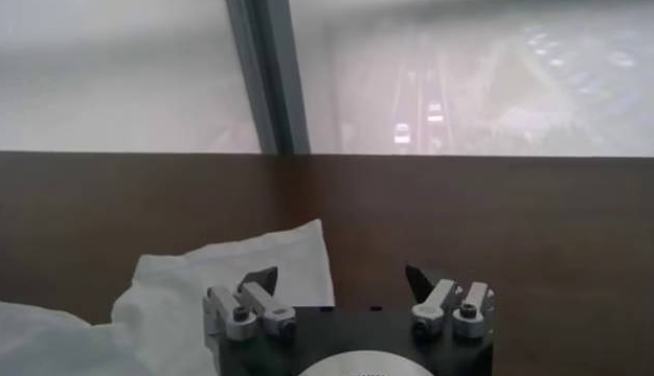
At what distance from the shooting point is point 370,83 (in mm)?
584

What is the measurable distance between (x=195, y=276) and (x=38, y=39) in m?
0.641

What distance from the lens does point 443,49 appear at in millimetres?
534

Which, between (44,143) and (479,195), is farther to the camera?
(44,143)

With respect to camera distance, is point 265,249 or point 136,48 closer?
point 265,249

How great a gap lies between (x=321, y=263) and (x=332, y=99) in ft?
1.260

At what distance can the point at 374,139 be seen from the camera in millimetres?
631

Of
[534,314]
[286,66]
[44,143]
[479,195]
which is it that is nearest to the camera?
[534,314]

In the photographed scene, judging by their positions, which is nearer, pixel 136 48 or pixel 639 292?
pixel 639 292

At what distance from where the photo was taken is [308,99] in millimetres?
623

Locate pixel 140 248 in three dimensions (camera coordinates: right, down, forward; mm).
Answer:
(-190, 61, 349)

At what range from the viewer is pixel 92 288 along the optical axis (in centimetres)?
30.7

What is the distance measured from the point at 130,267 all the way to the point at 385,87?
457 mm

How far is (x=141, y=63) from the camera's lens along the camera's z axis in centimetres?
63.2

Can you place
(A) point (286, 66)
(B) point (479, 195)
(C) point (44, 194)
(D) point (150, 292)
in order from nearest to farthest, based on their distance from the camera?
1. (D) point (150, 292)
2. (B) point (479, 195)
3. (C) point (44, 194)
4. (A) point (286, 66)

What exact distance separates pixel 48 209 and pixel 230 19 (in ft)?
1.271

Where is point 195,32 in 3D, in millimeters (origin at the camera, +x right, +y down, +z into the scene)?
(-226, -266, 591)

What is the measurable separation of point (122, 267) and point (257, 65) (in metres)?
0.402

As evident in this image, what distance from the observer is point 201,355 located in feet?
0.776

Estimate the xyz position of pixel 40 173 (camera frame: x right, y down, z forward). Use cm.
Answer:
(-45.6, -2.2, 54.3)

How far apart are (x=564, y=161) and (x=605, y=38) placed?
0.225 m

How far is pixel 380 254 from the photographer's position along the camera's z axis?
0.302 meters

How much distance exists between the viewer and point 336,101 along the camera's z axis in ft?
2.014
